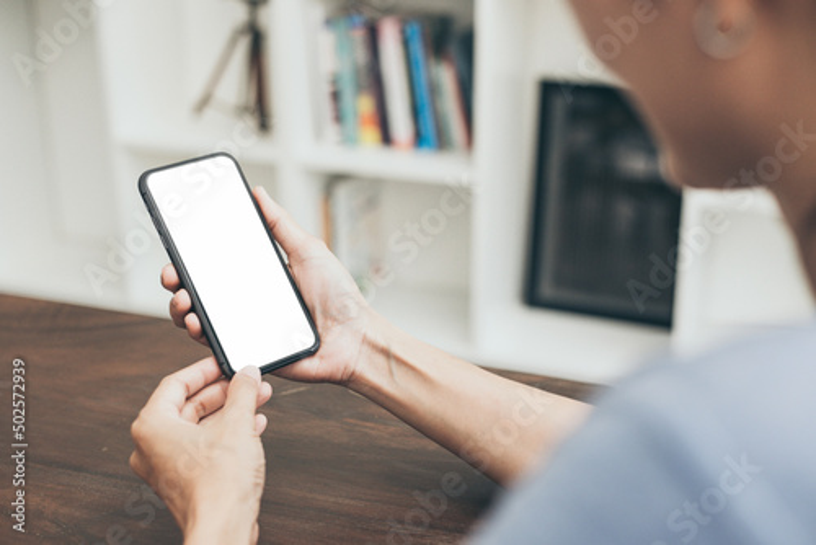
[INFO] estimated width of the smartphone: 0.063 meters.
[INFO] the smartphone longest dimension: 0.143 meters.
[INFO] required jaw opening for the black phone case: 0.062 meters.
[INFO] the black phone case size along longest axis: 0.144 meters.
